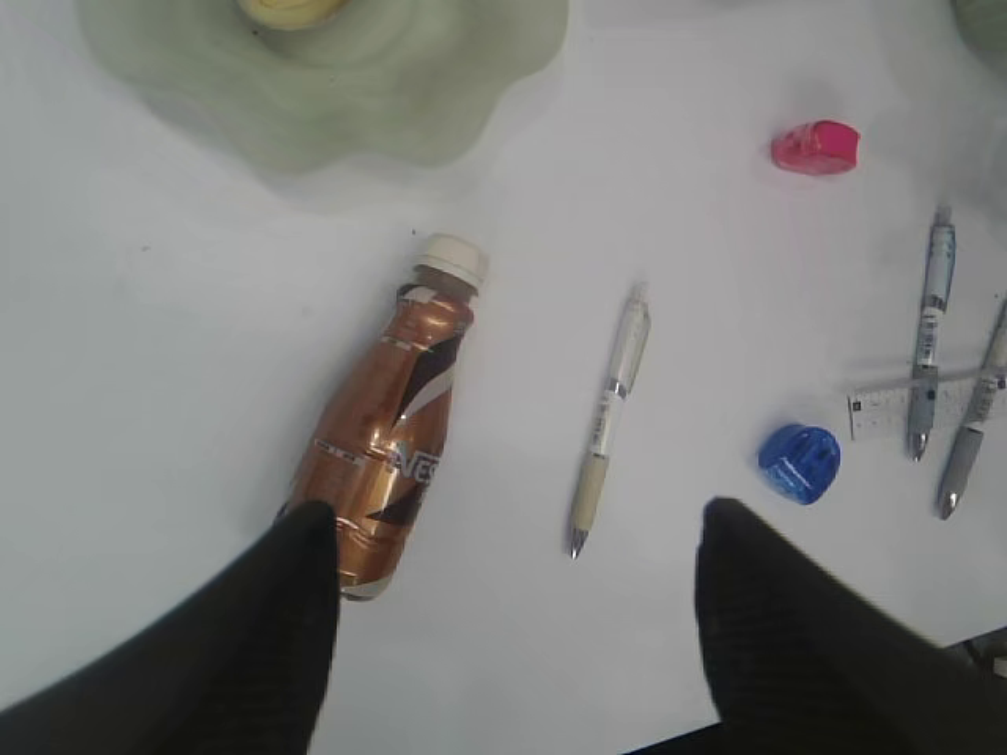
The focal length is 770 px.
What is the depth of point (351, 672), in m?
0.38
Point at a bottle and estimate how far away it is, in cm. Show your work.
Position in the image: (372, 456)
Edges: (338, 391), (445, 435)
Apparent size = sqrt((445 - 338)**2 + (435 - 391)**2) = 116 px
Physical size ~ 5.2 cm
Depth = focal length * physical size / apparent size = 770 * 5.2 / 116 = 34.5 cm
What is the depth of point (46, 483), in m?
0.35
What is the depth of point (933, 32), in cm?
45.8
